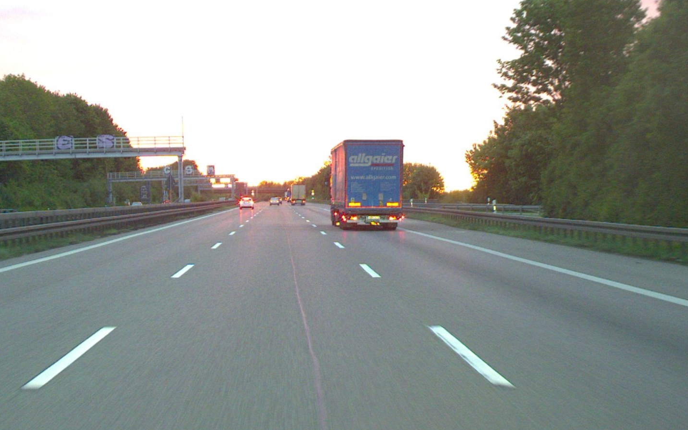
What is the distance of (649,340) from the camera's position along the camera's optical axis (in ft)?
59.3

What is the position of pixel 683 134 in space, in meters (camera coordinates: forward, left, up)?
(55.92, -11.43, 2.71)

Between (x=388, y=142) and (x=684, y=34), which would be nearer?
(x=684, y=34)

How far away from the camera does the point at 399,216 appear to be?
72.1 metres

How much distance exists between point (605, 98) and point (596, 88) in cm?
73

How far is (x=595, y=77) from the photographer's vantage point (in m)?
71.9

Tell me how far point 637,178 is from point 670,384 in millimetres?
50694

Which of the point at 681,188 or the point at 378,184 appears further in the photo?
the point at 378,184

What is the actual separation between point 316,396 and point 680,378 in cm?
336

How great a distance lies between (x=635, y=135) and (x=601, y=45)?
23.2ft

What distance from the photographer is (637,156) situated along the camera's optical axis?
201 feet

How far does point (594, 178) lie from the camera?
72.1m

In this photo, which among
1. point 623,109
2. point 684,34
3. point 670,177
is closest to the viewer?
point 684,34

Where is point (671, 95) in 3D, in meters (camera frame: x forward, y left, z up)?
(54.24, -10.71, 3.87)

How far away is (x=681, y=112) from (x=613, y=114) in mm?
14446

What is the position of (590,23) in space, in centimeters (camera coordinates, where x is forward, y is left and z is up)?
(7143, -1062, 818)

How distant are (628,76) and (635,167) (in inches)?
306

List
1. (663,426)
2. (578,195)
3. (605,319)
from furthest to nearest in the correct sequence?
(578,195) → (605,319) → (663,426)

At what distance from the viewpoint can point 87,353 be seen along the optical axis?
16.6 meters

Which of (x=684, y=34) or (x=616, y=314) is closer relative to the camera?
(x=616, y=314)

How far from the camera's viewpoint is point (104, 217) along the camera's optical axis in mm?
66678

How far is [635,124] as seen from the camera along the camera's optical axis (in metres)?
65.1

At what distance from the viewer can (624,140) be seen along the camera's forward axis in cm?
6803
